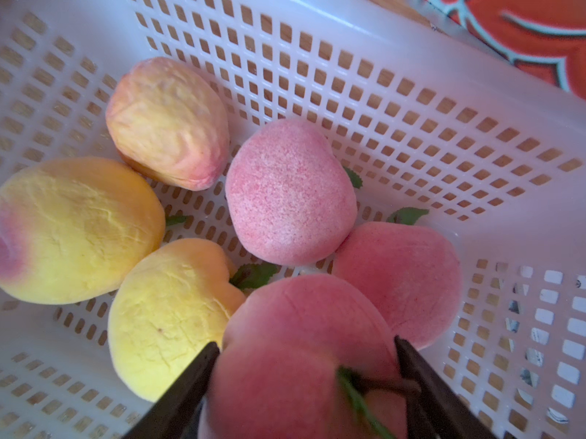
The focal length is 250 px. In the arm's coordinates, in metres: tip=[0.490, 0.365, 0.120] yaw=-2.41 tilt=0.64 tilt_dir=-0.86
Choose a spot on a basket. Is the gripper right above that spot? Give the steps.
Basket: at (438, 125)
Spot straight below the gripper: (309, 354)
Gap right in the image ≈ 0.066 m
Gap up in the image ≈ 0.099 m
Image right, in the arm's axes = (cos(yaw), sin(yaw)) = (cos(-2.41), sin(-2.41)) = (-0.744, -0.668)
Image up, in the arm's axes = (-sin(yaw), cos(yaw)) = (0.668, -0.744)
Move = gap right · image right + gap up · image up = 0.066 · (-0.744, -0.668) + 0.099 · (0.668, -0.744) = (0.017, -0.118) m
Goal = tip + move = (0.490, 0.365) + (0.017, -0.118) = (0.507, 0.247) m
Length of the move = √(0.017² + (-0.118)²) = 0.119 m
Lined up (within 0.02 m)? 0.119 ≥ 0.02, so no
